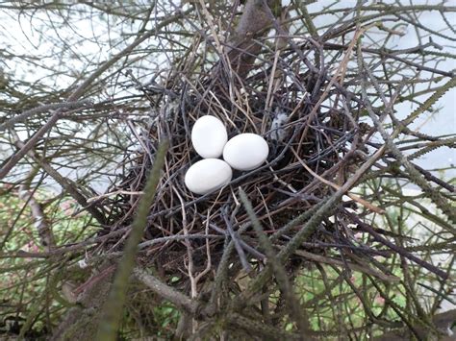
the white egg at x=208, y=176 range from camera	63.6cm
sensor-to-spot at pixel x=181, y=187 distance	66.2cm
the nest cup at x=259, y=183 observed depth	64.2cm
